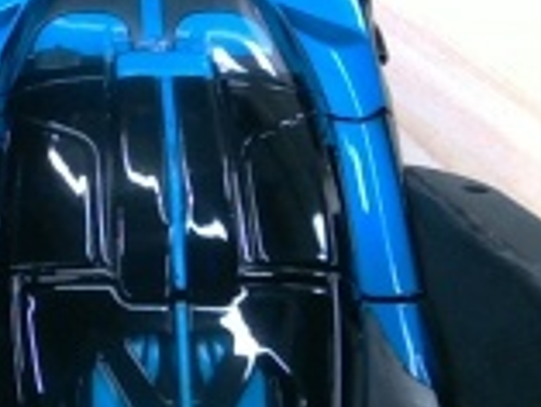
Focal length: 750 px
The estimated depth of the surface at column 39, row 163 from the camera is 7.8 cm.
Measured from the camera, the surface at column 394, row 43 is 25.0 cm away.
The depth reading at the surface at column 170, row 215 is 7.8 cm.
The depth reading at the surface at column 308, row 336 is 8.0 cm.
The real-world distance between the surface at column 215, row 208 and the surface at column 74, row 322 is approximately 1.9 cm.
